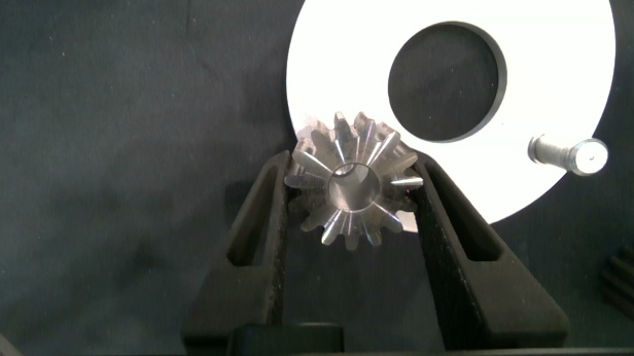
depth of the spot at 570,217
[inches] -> Close to 6.3 in.
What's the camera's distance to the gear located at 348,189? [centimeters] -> Estimated at 10.3 cm.
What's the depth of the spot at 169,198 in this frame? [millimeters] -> I'd say 168 mm.
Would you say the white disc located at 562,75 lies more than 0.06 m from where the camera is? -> yep
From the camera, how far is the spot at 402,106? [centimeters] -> Around 14.9 cm.
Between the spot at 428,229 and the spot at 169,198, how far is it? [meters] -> Straight line: 0.129 m.
